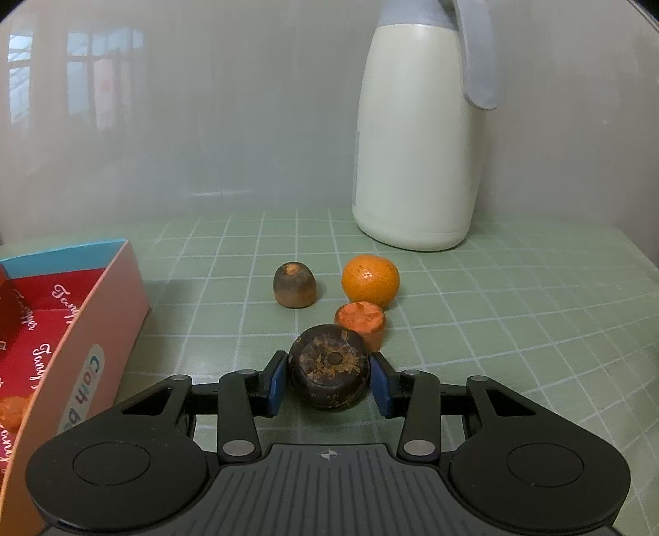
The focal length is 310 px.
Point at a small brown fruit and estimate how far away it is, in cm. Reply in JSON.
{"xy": [295, 285], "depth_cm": 20.8}
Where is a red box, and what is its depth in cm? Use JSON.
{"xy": [82, 330], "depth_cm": 11.7}
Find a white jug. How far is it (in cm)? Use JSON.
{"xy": [416, 136], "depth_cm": 22.7}
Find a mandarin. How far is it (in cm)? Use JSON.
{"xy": [371, 280], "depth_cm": 19.8}
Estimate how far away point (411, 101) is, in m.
0.21
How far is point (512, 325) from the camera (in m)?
0.20
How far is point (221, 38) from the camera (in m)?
0.26
